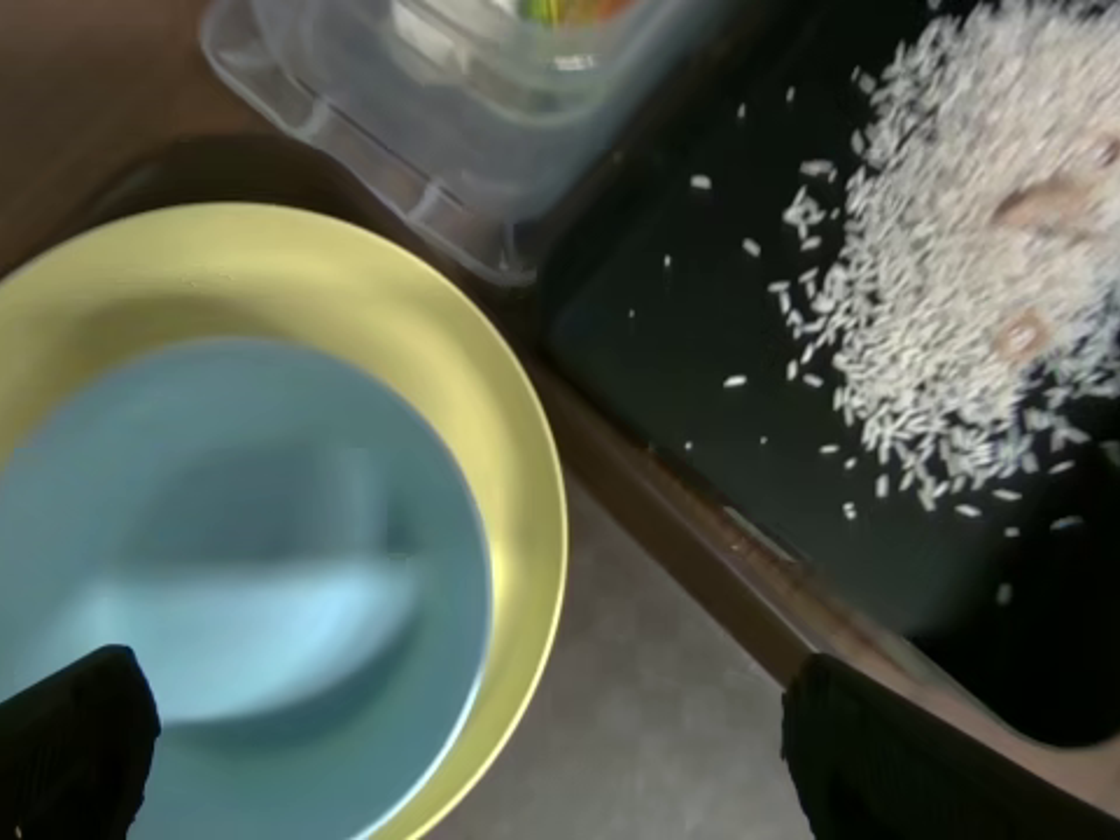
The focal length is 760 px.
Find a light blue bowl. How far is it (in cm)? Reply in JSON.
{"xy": [232, 526], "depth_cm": 21.7}
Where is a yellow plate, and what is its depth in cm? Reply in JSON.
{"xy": [211, 269], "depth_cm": 22.1}
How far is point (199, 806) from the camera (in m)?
0.18
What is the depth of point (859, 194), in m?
0.25
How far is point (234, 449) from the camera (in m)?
0.22
